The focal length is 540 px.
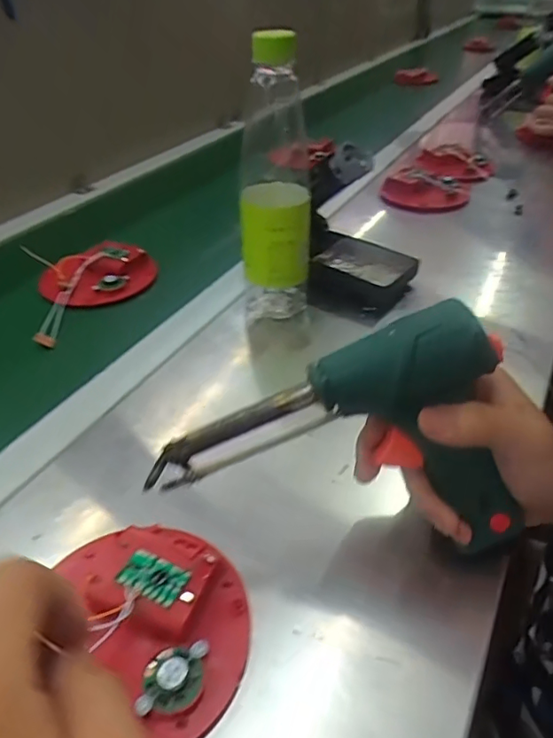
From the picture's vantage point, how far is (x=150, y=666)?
0.844 ft

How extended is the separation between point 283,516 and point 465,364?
19.5cm

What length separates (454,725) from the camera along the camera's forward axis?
0.844 feet

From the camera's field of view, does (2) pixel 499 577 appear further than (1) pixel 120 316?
No

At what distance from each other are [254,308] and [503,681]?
1.599 ft

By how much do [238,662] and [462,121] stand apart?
3.602 feet

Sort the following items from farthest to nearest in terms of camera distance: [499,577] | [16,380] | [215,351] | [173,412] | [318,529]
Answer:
[16,380] > [215,351] > [173,412] > [318,529] > [499,577]

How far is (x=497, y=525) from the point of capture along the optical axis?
0.30 metres

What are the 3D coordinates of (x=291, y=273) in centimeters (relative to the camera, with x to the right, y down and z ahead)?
(1.4, -8.9, 50.1)

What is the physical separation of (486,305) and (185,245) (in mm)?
1368

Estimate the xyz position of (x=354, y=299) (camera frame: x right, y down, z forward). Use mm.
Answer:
(79, -70, 537)

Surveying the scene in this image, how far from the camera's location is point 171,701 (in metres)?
0.25

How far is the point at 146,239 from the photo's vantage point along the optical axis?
76.0cm

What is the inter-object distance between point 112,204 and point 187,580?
60.6cm

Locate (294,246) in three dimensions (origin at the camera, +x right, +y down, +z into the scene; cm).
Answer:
(1.6, -11.1, 48.5)

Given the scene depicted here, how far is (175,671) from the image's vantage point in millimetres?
251

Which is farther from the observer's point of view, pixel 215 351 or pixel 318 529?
pixel 215 351

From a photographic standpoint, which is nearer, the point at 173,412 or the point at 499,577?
the point at 499,577

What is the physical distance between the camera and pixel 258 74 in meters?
0.43

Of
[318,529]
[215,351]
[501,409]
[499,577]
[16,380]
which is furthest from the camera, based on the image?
[16,380]

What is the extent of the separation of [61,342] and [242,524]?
0.976 ft

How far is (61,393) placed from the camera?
0.57 m

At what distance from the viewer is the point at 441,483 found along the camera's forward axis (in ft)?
0.97
